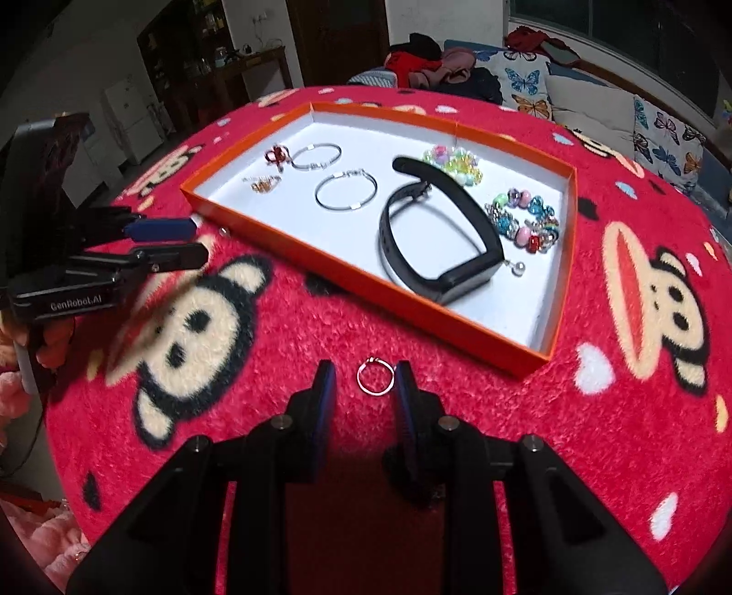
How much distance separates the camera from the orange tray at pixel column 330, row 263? Approximately 5.5 in.
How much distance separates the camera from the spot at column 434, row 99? Approximately 13.5 in.
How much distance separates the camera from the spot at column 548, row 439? Approximately 3.9 in.
